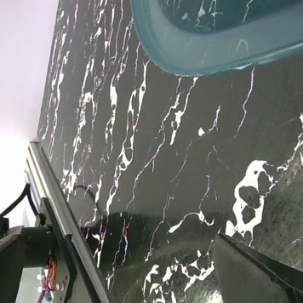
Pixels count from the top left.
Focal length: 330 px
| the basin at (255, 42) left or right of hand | right |
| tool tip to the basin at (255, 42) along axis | 1.3 cm |
